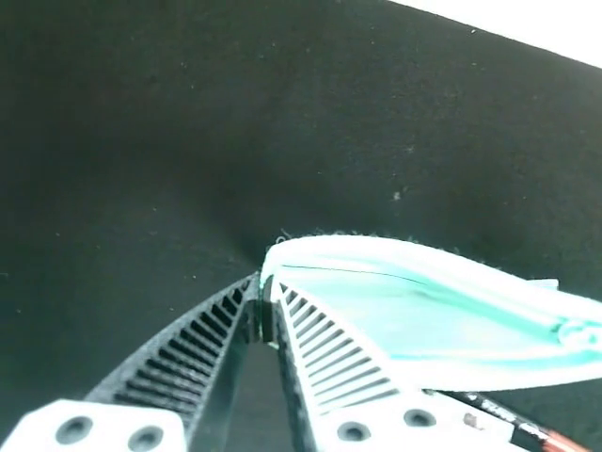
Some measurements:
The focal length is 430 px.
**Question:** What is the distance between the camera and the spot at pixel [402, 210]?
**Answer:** 27.4 centimetres

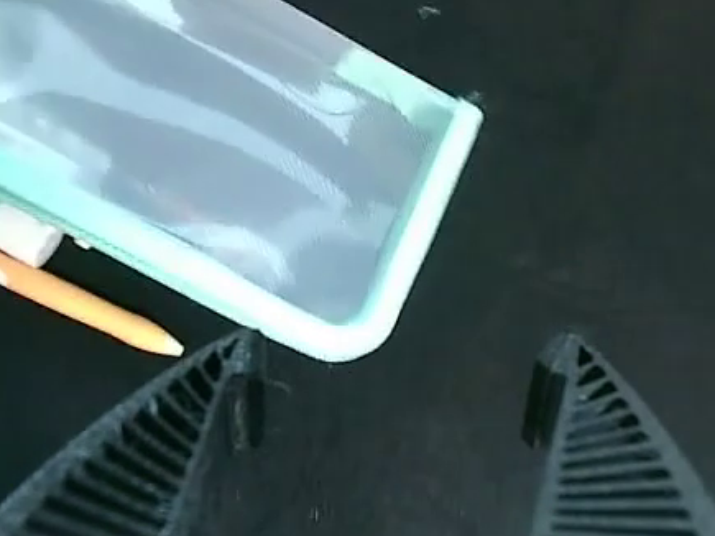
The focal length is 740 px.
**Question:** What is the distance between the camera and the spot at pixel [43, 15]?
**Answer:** 28.4 centimetres

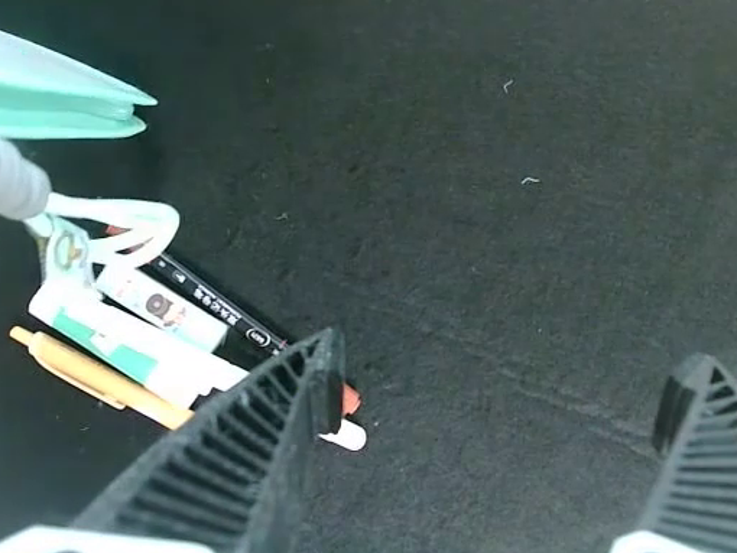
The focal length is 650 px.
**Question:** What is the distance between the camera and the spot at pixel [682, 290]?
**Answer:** 34.9 centimetres

